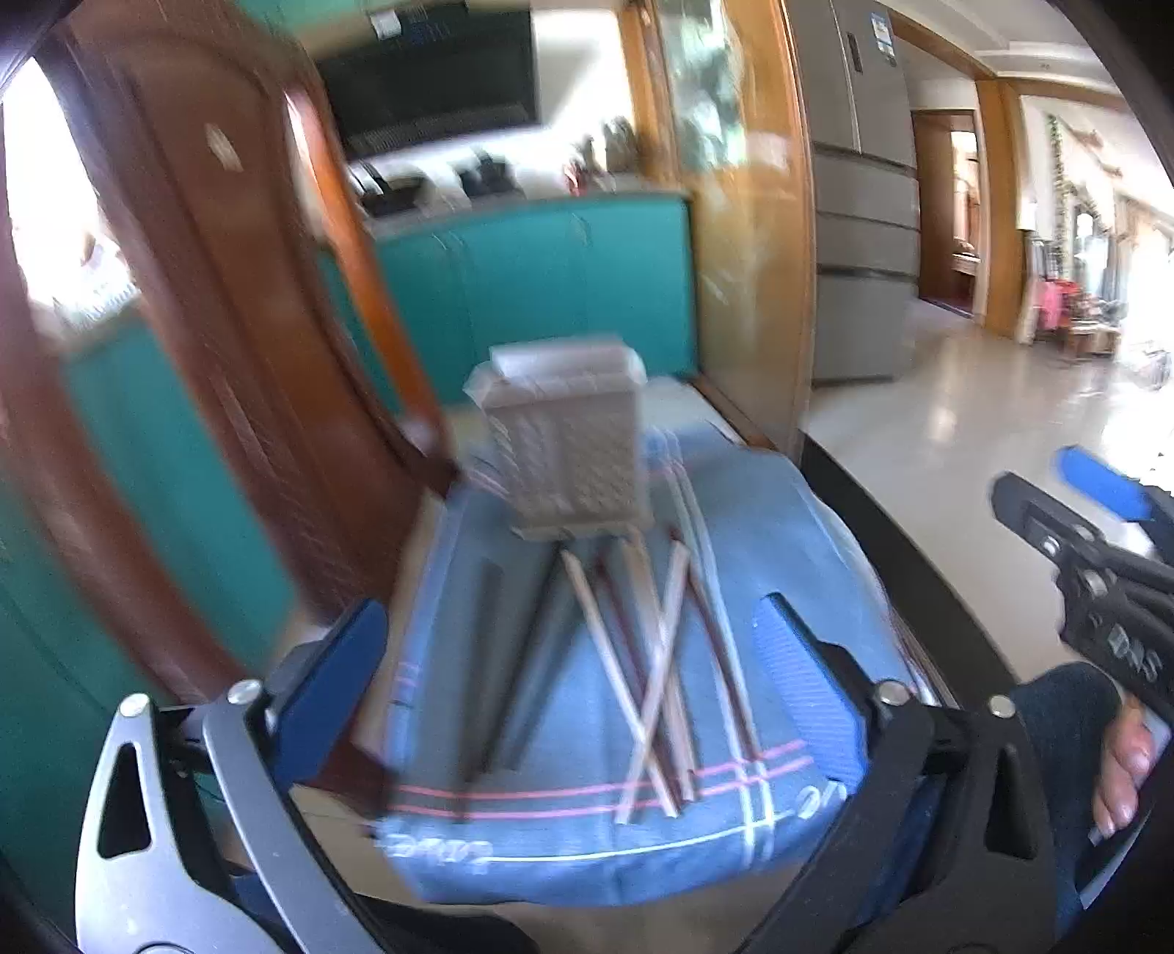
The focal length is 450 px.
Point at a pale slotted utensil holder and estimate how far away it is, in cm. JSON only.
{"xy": [569, 448], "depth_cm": 38.1}
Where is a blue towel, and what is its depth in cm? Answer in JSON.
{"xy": [558, 845], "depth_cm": 19.4}
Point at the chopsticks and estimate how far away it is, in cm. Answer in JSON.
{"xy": [661, 661], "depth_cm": 29.6}
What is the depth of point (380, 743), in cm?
24.3
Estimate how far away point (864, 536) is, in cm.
92.7
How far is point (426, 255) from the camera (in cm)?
136.7
